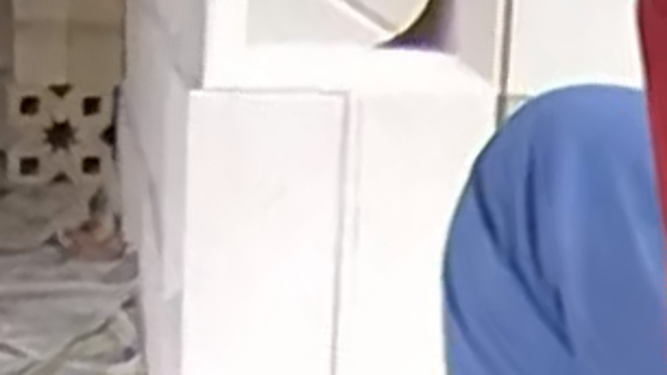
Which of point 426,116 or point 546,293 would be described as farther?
point 426,116

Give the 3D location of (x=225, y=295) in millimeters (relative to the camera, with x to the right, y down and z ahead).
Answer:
(-73, 73, 976)

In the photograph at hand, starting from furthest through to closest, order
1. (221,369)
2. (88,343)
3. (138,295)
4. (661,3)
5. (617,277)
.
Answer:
(138,295) → (88,343) → (221,369) → (617,277) → (661,3)

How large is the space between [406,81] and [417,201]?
0.295ft

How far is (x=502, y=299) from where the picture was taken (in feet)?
1.84

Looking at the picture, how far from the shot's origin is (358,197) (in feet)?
3.32

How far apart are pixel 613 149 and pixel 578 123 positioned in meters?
0.02

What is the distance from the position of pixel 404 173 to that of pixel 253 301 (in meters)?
0.14

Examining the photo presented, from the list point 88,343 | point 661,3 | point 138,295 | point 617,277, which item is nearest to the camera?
point 661,3

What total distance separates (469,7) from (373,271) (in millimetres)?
202

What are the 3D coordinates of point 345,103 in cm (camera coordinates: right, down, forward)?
(0.9, -5.9, 100.7)

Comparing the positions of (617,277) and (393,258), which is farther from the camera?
(393,258)

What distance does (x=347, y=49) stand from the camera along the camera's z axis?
3.359ft

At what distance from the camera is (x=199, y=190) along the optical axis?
0.98m

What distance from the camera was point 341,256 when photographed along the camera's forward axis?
997mm

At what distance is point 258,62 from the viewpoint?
1.01 metres

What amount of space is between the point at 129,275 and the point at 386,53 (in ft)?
4.12

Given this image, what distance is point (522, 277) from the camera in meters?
0.56

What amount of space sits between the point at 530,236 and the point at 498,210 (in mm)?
24

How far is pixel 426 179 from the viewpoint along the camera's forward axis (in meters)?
1.04

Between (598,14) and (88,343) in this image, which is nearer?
(598,14)

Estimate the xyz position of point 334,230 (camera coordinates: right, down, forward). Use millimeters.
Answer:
(1, 30, 1007)

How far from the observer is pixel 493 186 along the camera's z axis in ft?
1.94
